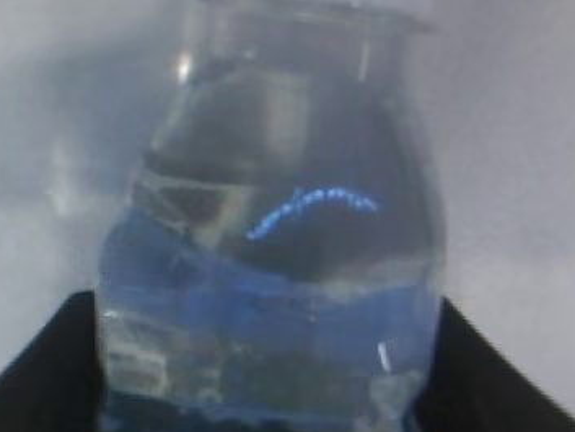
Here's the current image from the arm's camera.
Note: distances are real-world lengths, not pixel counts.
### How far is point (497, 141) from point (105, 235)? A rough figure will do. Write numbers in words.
Seven centimetres.

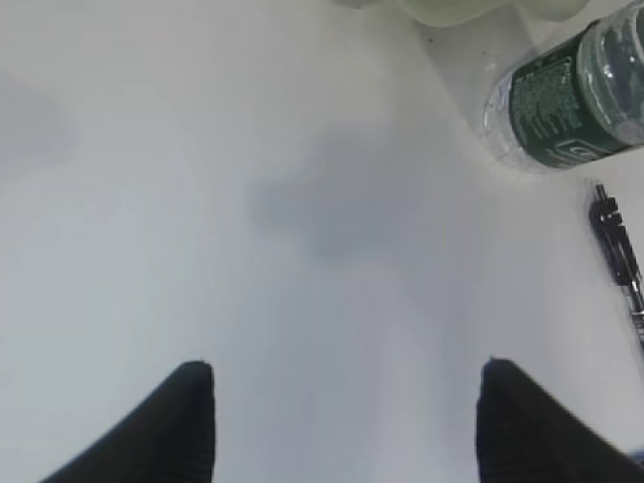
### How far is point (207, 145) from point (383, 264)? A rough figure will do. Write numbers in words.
Ten centimetres.

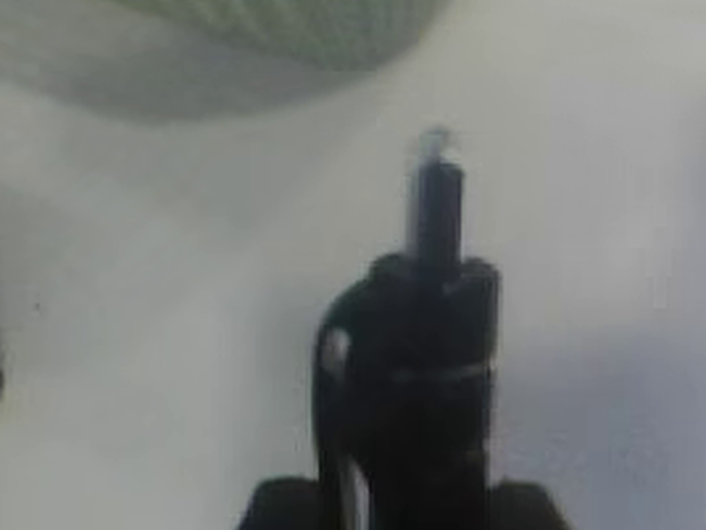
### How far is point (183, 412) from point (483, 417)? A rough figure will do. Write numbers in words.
Nineteen centimetres.

